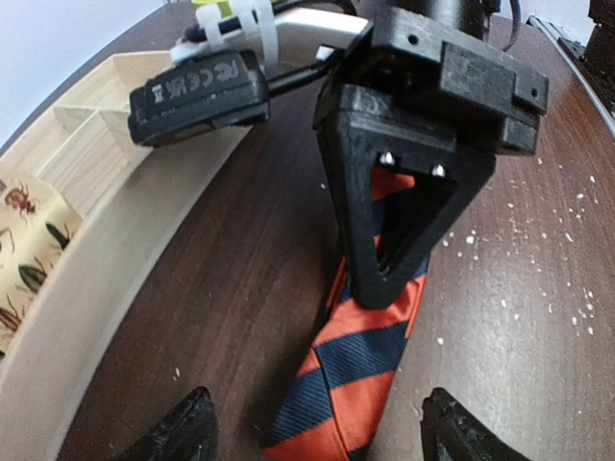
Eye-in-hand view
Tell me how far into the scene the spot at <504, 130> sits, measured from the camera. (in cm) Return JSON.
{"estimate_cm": 8.6}
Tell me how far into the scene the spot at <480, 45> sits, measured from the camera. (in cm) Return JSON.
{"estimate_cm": 7.3}
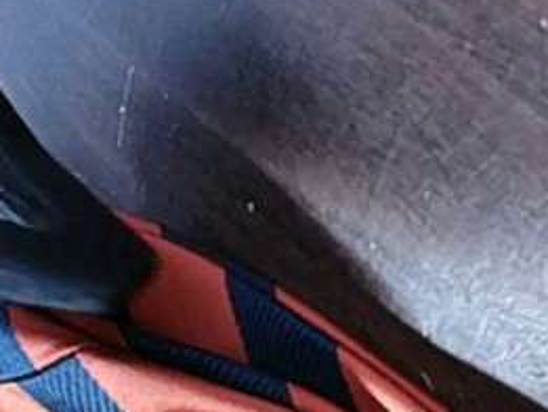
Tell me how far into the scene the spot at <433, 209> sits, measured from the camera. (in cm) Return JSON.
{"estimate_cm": 9.1}
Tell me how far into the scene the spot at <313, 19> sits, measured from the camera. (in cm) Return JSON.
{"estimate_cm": 10.2}
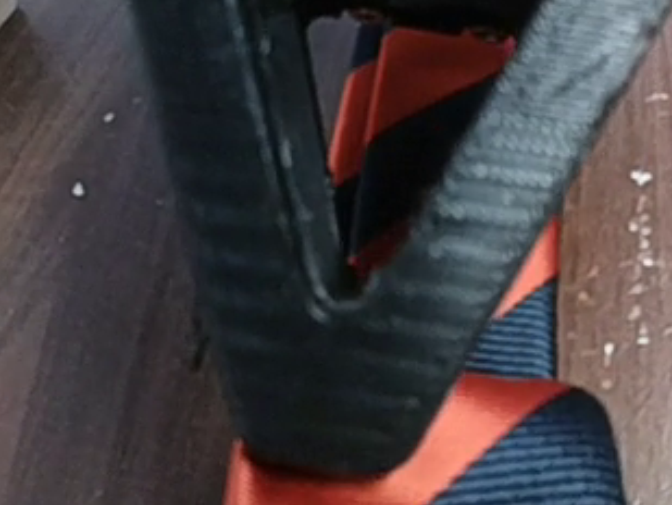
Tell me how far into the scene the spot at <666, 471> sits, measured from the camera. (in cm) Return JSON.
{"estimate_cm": 10.2}
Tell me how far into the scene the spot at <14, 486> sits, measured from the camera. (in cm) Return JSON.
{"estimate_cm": 12.2}
